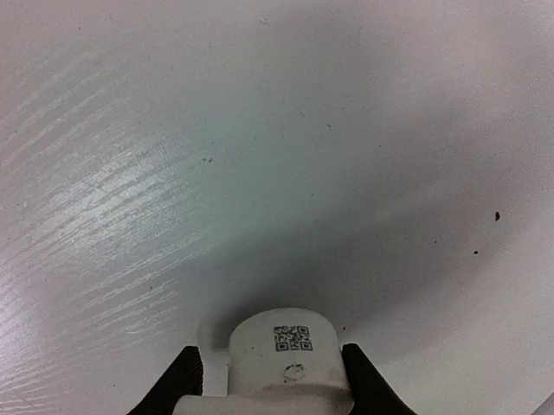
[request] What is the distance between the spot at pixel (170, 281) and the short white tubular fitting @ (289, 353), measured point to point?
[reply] 4.4 centimetres.
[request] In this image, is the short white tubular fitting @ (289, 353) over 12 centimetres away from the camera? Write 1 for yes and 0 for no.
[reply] 0
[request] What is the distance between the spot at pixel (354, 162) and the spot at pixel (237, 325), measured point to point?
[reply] 6.7 centimetres.
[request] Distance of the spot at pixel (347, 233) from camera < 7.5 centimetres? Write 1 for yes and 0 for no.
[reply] 0
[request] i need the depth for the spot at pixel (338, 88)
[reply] 8.4 centimetres.
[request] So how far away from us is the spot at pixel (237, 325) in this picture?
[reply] 9.8 centimetres.
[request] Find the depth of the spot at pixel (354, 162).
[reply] 9.1 centimetres.
